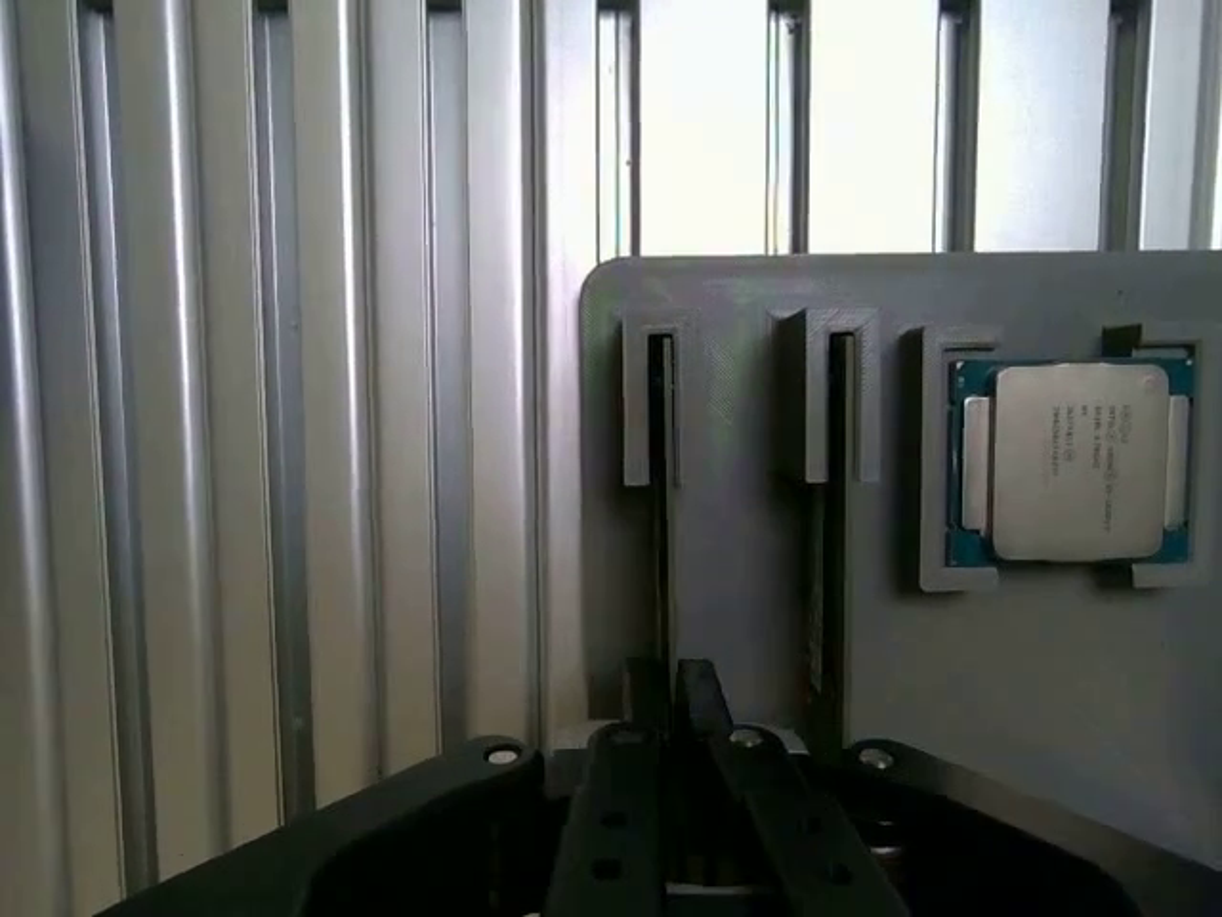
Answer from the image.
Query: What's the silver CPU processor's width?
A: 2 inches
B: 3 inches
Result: A
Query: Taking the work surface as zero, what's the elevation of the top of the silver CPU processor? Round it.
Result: 1 inch
